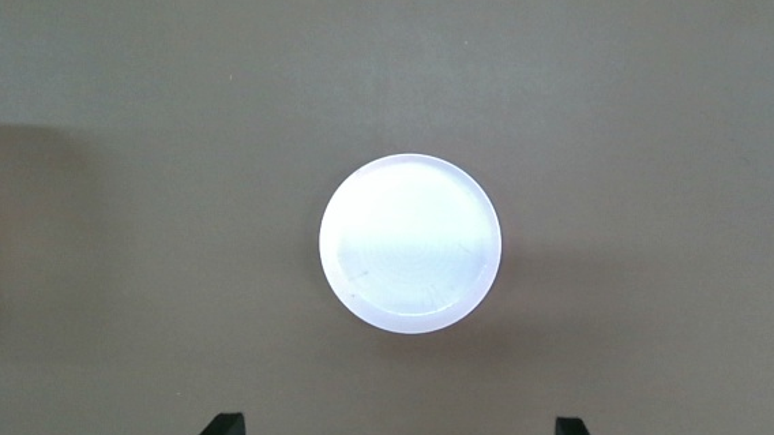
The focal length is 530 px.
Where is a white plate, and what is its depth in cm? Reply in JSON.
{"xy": [410, 246], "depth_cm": 54.4}
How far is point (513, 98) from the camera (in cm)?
52.7
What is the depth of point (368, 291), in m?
0.55
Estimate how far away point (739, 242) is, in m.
0.54
